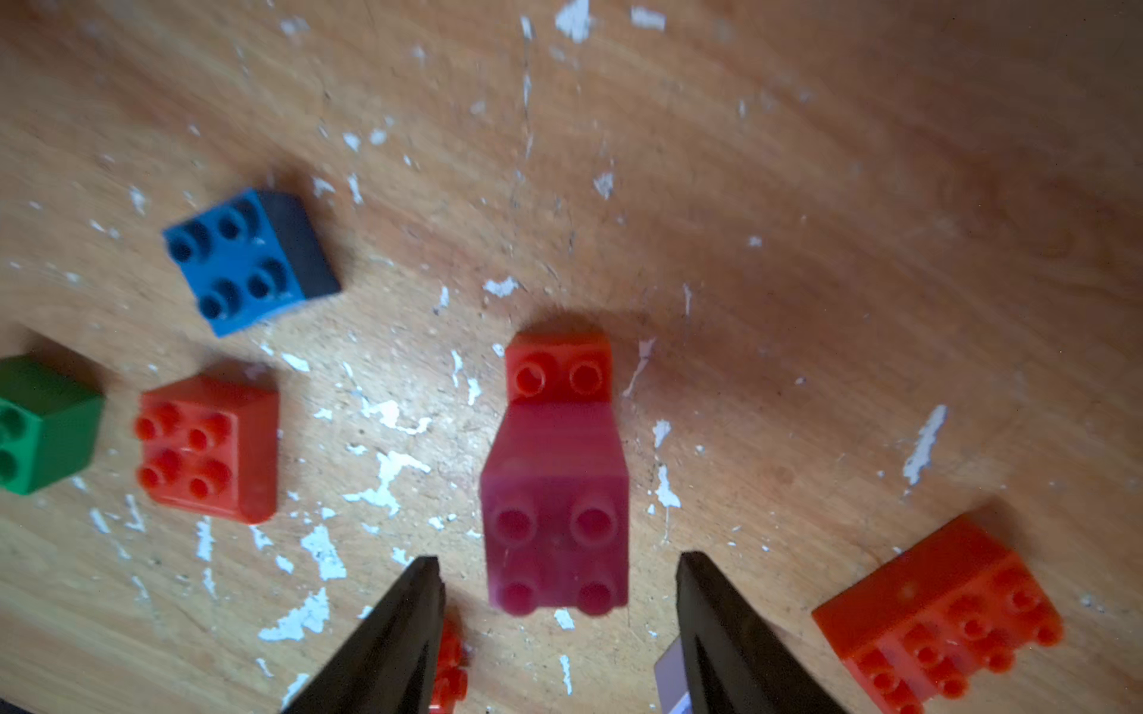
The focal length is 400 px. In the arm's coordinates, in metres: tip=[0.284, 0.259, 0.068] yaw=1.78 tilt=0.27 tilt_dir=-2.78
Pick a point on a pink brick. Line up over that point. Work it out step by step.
Pink brick: pixel (554, 494)
Going straight down, the gripper lands at: (562, 577)
Offset right in the picture: about -0.002 m
Offset up in the picture: about 0.025 m
Picture right, in the arm's axes = (cos(yaw), sin(yaw)) = (cos(1.78), sin(1.78)) = (-0.208, 0.978)
Picture up, in the arm's axes = (-sin(yaw), cos(yaw)) = (-0.978, -0.208)
Move = offset right * picture right + offset up * picture up = -0.002 * (-0.208, 0.978) + 0.025 * (-0.978, -0.208) = (-0.024, -0.007) m
New position = tip + move = (0.284, 0.259) + (-0.024, -0.007) = (0.260, 0.252) m
Distance to move = sqrt((-0.024)^2 + (-0.007)^2) = 0.025 m
Lined up before the move (within 0.02 m)? 0.025 >= 0.02, so no
